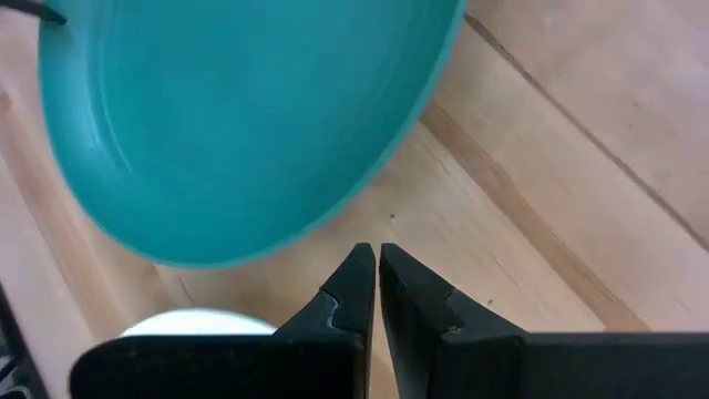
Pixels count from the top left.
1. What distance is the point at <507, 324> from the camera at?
Looks like 6.1 centimetres.
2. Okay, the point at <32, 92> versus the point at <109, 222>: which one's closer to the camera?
The point at <109, 222>, I think.
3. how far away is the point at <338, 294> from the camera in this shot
The depth is 7.1 centimetres.
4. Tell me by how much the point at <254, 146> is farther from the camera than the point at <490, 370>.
Just about 15.2 centimetres.
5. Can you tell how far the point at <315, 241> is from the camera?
Maybe 18.2 centimetres.
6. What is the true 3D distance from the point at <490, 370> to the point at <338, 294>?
approx 3.6 centimetres
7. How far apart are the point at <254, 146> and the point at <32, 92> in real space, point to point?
approx 22.1 centimetres
